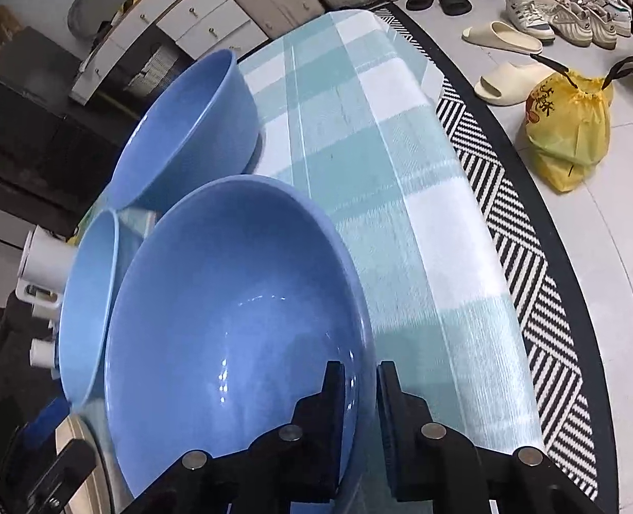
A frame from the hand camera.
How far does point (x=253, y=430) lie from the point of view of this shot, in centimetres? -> I'd say 16.0 centimetres.
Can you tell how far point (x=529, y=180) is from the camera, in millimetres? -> The depth is 542 millimetres.
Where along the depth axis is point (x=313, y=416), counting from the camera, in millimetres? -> Looks like 81 millimetres.
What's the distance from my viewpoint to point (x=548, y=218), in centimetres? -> Roughly 49.7 centimetres.
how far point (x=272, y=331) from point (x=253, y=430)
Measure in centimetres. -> About 5.9 centimetres apart.
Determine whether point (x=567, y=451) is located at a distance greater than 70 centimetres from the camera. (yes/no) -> no
